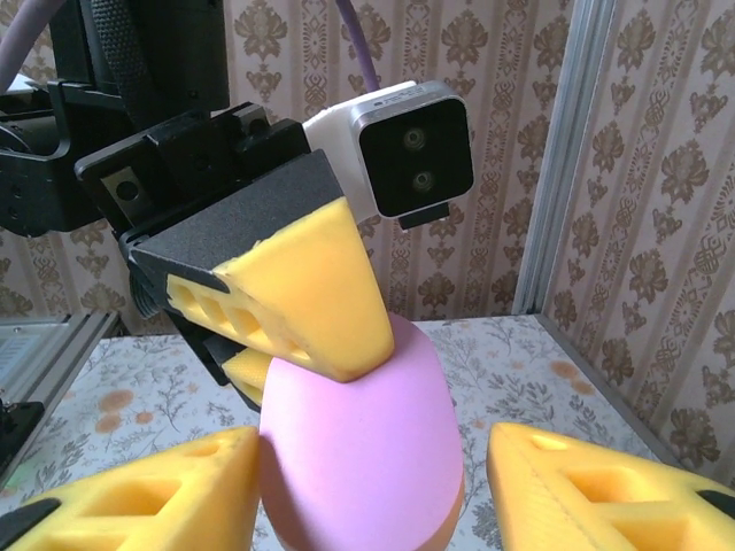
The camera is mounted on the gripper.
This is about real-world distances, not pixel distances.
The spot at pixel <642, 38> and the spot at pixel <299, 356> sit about 681 millimetres from each other.
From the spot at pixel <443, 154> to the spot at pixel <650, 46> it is 565 millimetres.
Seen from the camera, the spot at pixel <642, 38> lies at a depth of 573 millimetres.
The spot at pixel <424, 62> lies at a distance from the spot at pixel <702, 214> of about 407 millimetres.
